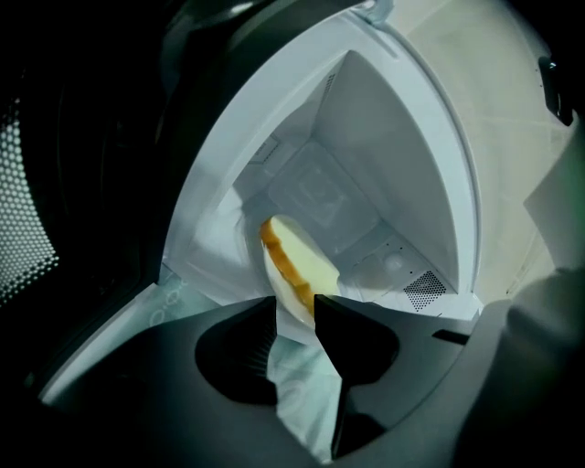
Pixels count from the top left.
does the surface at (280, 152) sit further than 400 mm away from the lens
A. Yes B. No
B

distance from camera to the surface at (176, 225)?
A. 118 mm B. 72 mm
B

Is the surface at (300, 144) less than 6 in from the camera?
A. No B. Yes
A

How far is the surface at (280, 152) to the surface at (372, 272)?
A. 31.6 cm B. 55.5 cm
A

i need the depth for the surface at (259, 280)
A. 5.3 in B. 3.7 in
A

